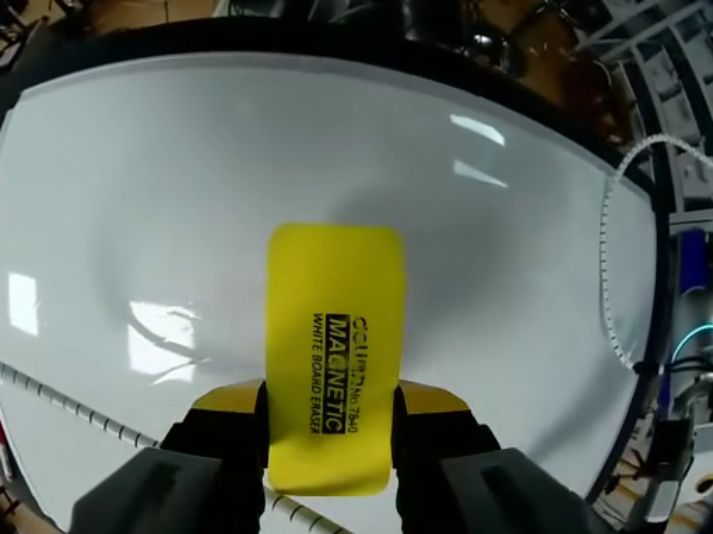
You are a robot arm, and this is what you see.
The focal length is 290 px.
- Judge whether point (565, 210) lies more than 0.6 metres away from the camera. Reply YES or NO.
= NO.
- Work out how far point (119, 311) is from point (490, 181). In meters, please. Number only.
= 0.287
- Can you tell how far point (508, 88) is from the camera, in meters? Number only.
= 0.212
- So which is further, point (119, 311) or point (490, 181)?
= point (490, 181)
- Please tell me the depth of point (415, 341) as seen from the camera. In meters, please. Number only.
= 0.193
